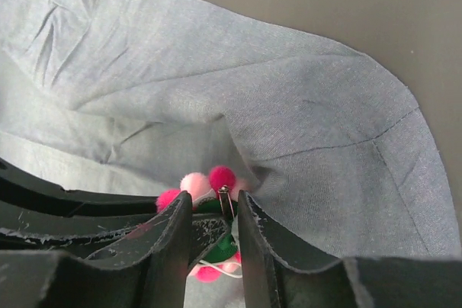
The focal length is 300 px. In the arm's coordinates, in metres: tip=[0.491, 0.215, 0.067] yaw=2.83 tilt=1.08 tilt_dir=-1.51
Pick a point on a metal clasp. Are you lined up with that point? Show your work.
Metal clasp: pixel (224, 197)
Spot straight below the gripper: (223, 195)
Error right in the picture: about 0.001 m
Error up in the picture: about -0.001 m
Picture right, in the arm's axes = (cos(yaw), sin(yaw)) = (cos(2.83), sin(2.83)) = (-0.952, 0.307)
Picture up, in the arm's axes = (-sin(yaw), cos(yaw)) = (-0.307, -0.952)
Move = error right * picture right + error up * picture up = 0.001 * (-0.952, 0.307) + (-0.001) * (-0.307, -0.952) = (-0.001, 0.001) m
Goal = tip + move = (0.491, 0.215) + (-0.001, 0.001) = (0.490, 0.216) m
Distance to move = sqrt((-0.001)^2 + 0.001^2) = 0.001 m
Lined up (within 0.02 m)? 0.001 < 0.02, so yes
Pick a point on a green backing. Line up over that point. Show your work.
Green backing: pixel (220, 251)
Spot straight below the gripper: (223, 195)
Error right in the picture: about -0.004 m
Error up in the picture: about -0.029 m
Picture right, in the arm's axes = (cos(yaw), sin(yaw)) = (cos(2.83), sin(2.83)) = (-0.952, 0.307)
Picture up, in the arm's axes = (-sin(yaw), cos(yaw)) = (-0.307, -0.952)
Move = error right * picture right + error up * picture up = -0.004 * (-0.952, 0.307) + (-0.029) * (-0.307, -0.952) = (0.013, 0.026) m
Goal = tip + move = (0.491, 0.215) + (0.013, 0.026) = (0.504, 0.241) m
Distance to move = sqrt(0.013^2 + 0.026^2) = 0.029 m
Lined up to begin with (within 0.02 m)? 0.029 >= 0.02, so no
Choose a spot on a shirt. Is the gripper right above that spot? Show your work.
Shirt: pixel (321, 123)
Spot straight below the gripper: (223, 195)
Error right in the picture: about 0.046 m
Error up in the picture: about 0.038 m
Picture right, in the arm's axes = (cos(yaw), sin(yaw)) = (cos(2.83), sin(2.83)) = (-0.952, 0.307)
Picture up, in the arm's axes = (-sin(yaw), cos(yaw)) = (-0.307, -0.952)
Move = error right * picture right + error up * picture up = 0.046 * (-0.952, 0.307) + 0.038 * (-0.307, -0.952) = (-0.055, -0.022) m
Goal = tip + move = (0.491, 0.215) + (-0.055, -0.022) = (0.436, 0.193) m
Distance to move = sqrt((-0.055)^2 + (-0.022)^2) = 0.059 m
Lined up (within 0.02 m)? 0.059 >= 0.02, so no
